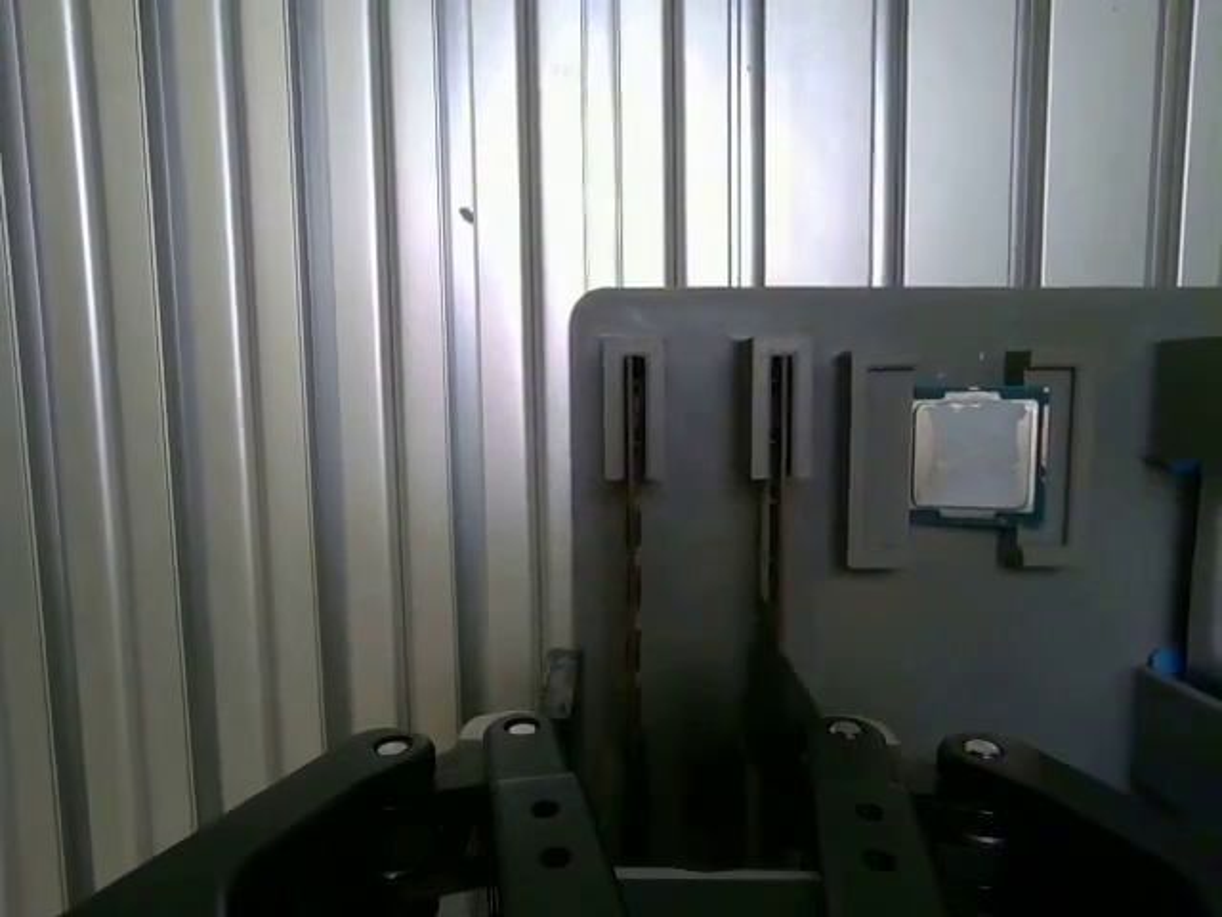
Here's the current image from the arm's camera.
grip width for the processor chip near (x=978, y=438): 3.3 centimeters.
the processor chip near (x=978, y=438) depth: 19.7 centimeters.
